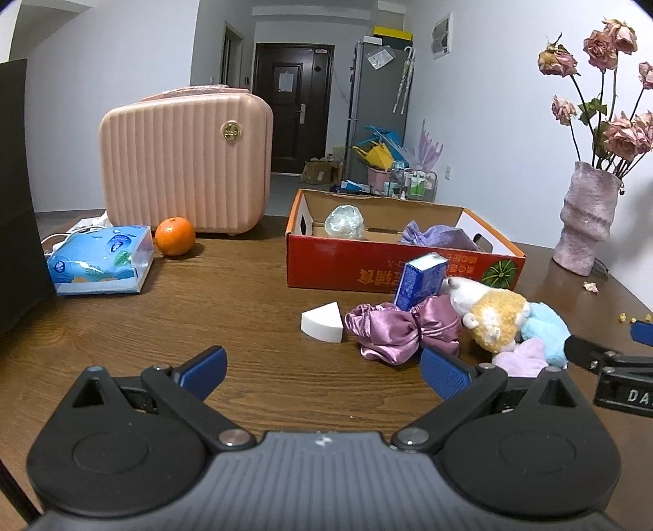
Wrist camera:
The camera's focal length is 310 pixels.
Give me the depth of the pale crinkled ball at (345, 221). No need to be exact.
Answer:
474 mm.
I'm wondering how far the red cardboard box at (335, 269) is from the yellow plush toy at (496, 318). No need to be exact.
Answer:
193 mm.
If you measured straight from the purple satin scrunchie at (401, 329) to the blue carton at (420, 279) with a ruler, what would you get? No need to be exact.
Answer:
58 mm.
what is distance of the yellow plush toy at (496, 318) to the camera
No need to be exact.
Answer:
248 mm.
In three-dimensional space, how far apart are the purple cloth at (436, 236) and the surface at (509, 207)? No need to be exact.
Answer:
954 mm.
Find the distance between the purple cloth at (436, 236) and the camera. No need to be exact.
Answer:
439 mm.
